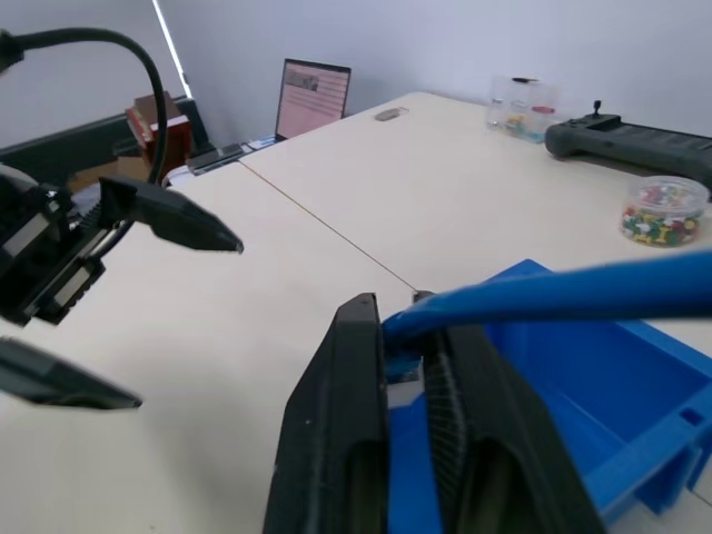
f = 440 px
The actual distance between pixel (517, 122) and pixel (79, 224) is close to 60 centimeters.
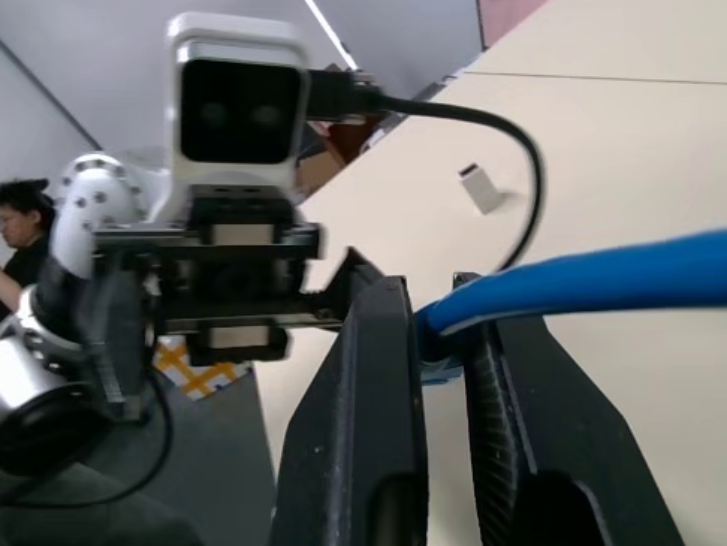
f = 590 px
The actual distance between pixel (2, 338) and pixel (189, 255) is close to 23 centimeters.
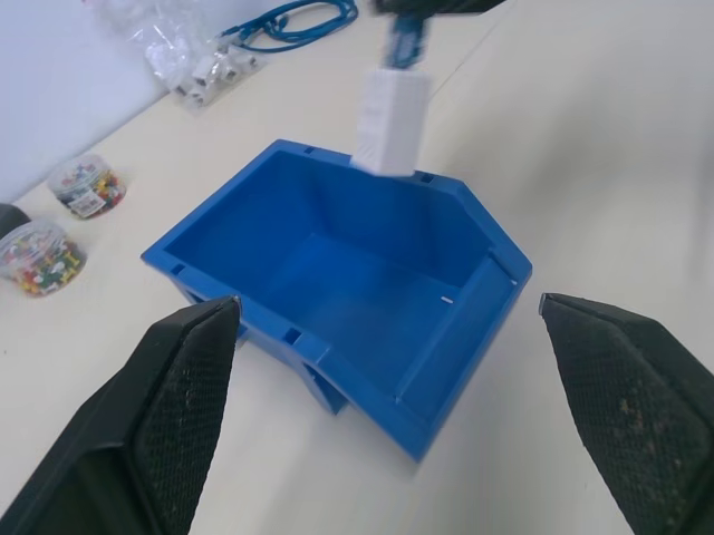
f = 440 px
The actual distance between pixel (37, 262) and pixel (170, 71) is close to 33 centimeters.
